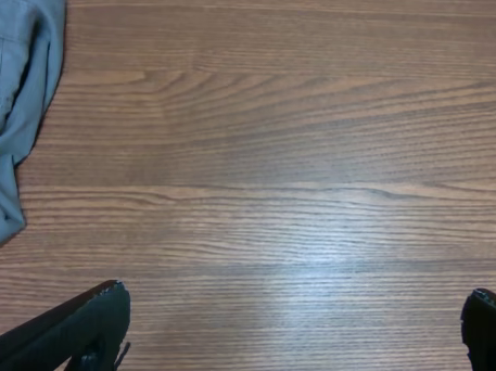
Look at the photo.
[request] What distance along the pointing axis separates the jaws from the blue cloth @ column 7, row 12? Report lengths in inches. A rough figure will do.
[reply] roughly 10 in
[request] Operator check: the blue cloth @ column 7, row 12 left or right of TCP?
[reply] left
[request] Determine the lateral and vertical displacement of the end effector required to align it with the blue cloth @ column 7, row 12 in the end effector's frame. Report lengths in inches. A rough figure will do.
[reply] 10 in to the left, 3 in up
